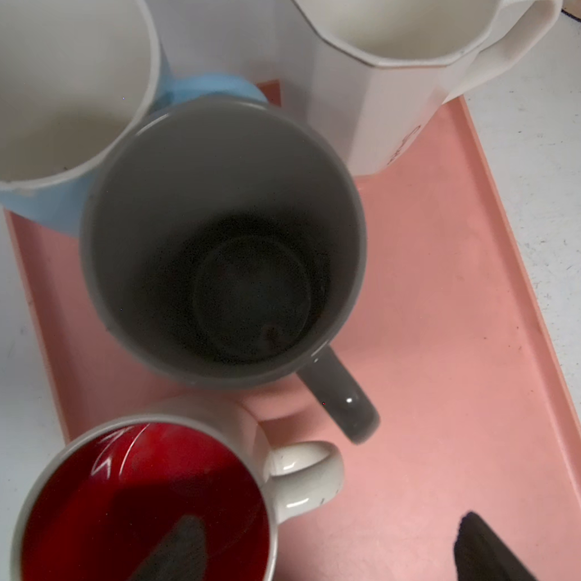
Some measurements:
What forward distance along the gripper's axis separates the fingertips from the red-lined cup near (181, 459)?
8.8 centimetres
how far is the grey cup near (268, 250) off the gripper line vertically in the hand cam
1.9 centimetres up
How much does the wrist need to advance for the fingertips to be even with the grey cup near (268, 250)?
15.4 centimetres
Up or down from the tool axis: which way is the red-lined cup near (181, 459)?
down
